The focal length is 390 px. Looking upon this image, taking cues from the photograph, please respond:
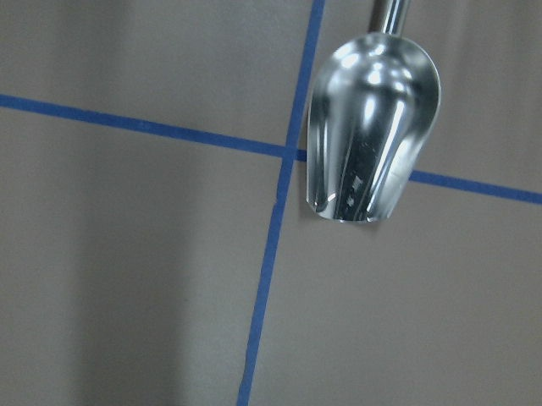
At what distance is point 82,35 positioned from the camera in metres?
0.310

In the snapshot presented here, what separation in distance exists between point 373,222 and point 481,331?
0.461 feet

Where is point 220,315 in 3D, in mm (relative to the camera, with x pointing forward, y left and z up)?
(332, 44, -96)

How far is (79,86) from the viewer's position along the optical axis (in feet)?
1.025

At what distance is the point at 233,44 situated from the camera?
1.044 ft

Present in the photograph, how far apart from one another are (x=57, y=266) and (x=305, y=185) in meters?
0.215

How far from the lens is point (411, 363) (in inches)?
13.63

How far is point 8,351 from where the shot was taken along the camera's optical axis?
12.66 inches

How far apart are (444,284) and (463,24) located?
8.78 inches

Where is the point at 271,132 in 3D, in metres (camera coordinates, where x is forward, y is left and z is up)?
(0.325, 0.001, 0.058)

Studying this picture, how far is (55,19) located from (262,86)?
0.562 feet

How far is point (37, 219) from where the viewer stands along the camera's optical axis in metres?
0.317

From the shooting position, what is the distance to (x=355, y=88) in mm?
294

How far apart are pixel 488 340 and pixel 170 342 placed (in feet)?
0.918

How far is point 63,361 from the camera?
12.81 inches

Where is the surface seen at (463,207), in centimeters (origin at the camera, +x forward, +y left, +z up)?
(34.0, -16.6, -0.5)

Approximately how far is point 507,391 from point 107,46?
0.457 meters

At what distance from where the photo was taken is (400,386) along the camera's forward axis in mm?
347
